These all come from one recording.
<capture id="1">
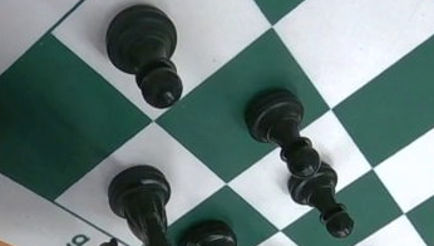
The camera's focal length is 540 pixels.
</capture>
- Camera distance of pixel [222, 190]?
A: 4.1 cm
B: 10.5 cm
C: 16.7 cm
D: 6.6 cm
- C
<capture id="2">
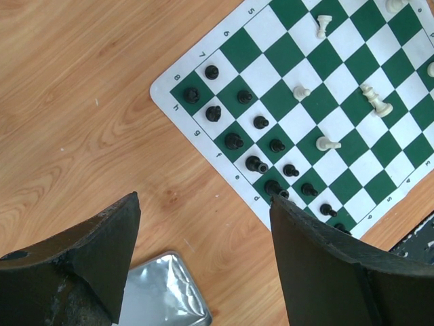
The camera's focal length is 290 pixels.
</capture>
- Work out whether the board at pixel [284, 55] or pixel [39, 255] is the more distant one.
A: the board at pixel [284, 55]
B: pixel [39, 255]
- A
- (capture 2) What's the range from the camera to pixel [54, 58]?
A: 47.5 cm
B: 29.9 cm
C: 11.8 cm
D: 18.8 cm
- B
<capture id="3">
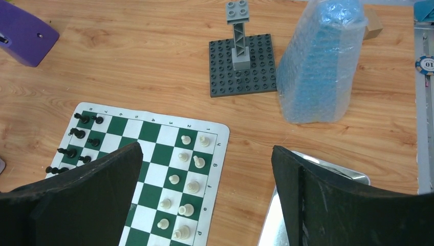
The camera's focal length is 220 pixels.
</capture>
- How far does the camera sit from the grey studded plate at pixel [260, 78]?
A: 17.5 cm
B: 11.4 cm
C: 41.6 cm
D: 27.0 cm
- C
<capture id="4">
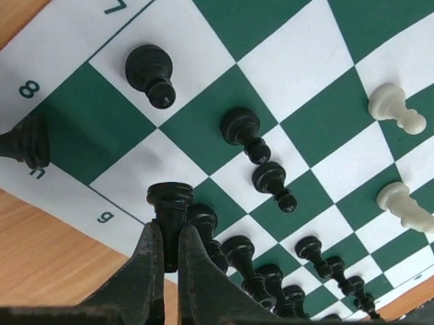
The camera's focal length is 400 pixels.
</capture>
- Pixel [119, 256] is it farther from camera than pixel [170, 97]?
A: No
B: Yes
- B
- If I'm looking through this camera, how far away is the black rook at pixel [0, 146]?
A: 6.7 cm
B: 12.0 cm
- B
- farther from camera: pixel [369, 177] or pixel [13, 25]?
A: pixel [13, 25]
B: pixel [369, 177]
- B
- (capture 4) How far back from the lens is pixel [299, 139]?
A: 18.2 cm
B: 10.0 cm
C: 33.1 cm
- A
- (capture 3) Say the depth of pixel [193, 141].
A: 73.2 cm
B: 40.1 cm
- B
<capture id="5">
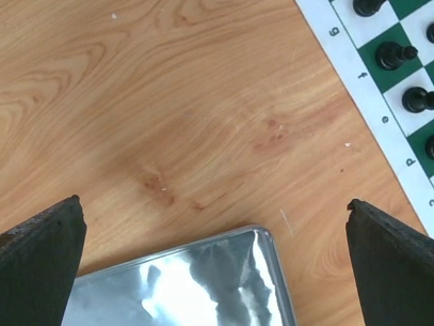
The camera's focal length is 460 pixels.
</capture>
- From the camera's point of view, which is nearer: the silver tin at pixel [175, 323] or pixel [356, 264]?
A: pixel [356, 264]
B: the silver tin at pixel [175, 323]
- A
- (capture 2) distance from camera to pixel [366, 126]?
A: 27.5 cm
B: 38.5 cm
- B
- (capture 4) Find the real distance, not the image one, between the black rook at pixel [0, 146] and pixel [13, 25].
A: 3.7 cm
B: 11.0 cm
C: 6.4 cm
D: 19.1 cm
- A
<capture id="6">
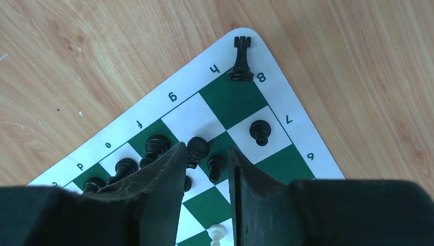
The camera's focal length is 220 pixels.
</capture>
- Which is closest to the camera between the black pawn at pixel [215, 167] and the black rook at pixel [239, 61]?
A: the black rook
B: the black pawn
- A
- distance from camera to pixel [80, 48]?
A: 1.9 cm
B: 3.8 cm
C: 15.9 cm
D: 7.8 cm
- C
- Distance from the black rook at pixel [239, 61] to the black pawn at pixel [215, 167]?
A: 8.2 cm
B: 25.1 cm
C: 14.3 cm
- A
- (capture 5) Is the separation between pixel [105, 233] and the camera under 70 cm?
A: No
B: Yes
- B
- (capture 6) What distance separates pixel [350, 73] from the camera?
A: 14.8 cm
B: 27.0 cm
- A
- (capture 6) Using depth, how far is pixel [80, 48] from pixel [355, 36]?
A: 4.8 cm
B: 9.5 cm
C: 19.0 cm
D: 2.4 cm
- C
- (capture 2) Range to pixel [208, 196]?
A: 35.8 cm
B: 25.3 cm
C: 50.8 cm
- A
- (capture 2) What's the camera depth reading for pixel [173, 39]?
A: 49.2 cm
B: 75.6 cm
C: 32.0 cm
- C
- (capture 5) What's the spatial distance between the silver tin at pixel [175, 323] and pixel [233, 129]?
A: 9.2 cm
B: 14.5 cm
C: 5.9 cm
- B
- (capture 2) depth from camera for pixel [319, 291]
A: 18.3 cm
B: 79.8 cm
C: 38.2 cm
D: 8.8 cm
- D
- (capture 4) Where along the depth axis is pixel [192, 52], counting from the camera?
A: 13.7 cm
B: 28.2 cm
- A
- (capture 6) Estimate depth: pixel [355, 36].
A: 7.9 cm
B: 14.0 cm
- B
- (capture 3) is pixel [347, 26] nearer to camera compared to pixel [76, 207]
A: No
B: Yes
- A
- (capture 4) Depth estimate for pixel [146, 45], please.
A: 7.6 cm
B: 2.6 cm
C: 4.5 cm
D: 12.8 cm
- D
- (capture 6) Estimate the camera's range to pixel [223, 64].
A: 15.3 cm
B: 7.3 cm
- A
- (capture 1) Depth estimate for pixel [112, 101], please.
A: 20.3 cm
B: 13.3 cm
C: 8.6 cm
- B
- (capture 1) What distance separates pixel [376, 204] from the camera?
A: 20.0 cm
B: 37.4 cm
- A
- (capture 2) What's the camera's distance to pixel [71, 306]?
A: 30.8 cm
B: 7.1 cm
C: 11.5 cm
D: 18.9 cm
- B
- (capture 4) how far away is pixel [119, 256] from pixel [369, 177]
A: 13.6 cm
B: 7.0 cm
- A
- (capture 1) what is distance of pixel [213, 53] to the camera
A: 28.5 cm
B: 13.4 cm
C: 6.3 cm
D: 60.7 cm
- B
